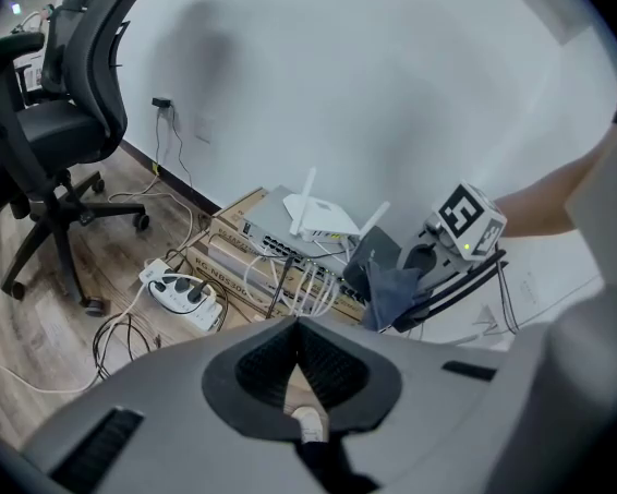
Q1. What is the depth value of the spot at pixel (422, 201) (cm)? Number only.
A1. 41.7

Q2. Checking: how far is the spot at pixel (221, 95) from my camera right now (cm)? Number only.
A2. 36.2

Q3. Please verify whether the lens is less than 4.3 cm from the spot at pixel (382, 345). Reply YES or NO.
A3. NO.

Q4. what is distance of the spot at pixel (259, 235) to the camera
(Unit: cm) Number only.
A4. 30.1

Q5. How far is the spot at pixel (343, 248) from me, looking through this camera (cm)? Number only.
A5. 36.5

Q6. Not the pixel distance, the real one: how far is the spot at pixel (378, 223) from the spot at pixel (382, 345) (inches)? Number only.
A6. 18.8

